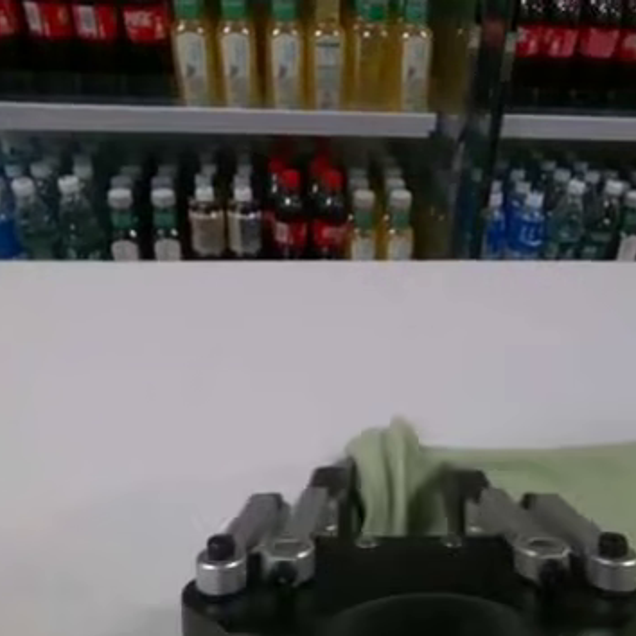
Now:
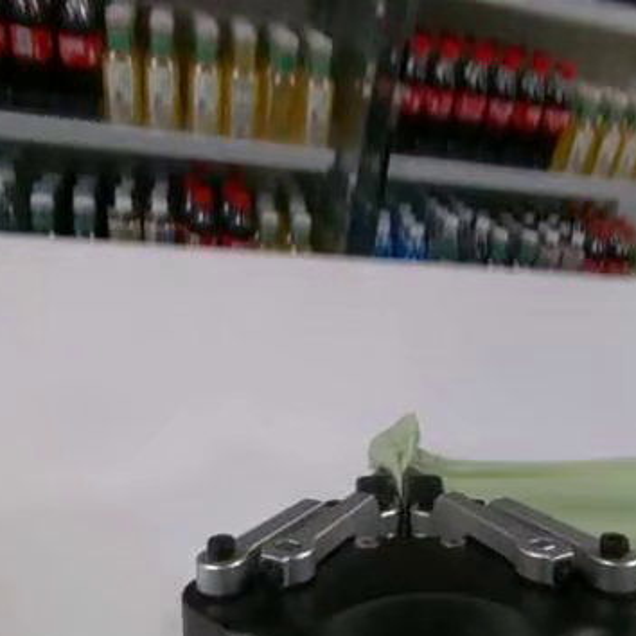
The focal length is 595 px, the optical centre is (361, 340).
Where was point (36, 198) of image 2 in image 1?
[115, 194]
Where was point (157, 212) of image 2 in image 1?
[240, 200]
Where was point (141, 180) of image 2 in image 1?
[222, 165]
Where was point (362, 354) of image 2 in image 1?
[524, 436]
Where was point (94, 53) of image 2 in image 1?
[161, 25]
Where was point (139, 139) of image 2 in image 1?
[216, 120]
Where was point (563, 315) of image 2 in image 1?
out of view
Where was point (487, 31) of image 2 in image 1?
out of view
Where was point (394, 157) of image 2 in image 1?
[507, 114]
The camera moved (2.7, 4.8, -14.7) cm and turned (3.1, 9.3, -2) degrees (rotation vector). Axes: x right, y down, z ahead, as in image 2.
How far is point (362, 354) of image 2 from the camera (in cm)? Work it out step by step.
Same point in image 1: (524, 436)
Lens distortion: small
Without the rotation = (524, 436) rotated by (-3.1, -9.3, 2) degrees = (421, 470)
Shift in y = 470 - 354 = 116 px
Pixels from centre = 470 - 340 = 130 px
Depth = (focal length * move down - pixels from centre * move ahead) / shift = (595 * 4.8 - 130 * (-14.7)) / 116 = (2856 - (-1911)) / 116 = 4767 / 116 = 41.1 cm
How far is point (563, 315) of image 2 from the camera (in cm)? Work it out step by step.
Same point in image 1: out of view, so can't triangulate
Estimated depth ~ 53.2 cm
